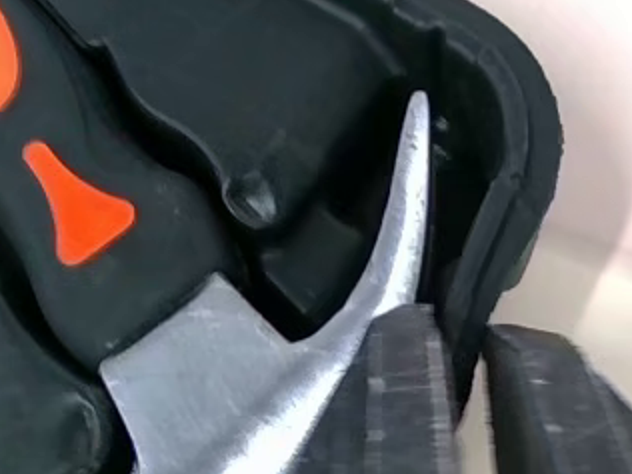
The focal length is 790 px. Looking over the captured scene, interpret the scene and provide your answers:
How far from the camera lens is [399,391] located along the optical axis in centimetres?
7.3

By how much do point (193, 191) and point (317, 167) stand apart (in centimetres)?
1.8

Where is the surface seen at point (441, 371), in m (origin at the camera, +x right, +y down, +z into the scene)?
(0.013, 0.013, 0.078)

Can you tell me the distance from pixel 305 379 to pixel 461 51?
49mm

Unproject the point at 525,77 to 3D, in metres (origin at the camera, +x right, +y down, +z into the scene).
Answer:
(0.028, -0.022, 0.106)

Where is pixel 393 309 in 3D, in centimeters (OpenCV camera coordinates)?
(1.0, 0.9, 10.0)

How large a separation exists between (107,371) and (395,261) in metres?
0.039

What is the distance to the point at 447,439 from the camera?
2.52 inches

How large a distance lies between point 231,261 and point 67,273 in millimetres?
21

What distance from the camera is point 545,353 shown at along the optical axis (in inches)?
3.28

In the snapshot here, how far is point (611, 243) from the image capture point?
141mm

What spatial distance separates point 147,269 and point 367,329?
1.16 inches

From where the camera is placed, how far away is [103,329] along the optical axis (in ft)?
0.329

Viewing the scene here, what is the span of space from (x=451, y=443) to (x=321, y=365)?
0.037 metres

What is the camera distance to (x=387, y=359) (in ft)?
0.275

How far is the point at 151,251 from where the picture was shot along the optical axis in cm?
10.6

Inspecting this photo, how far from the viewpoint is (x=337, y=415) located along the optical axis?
0.072 meters

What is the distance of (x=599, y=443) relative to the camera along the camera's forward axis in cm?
6.3
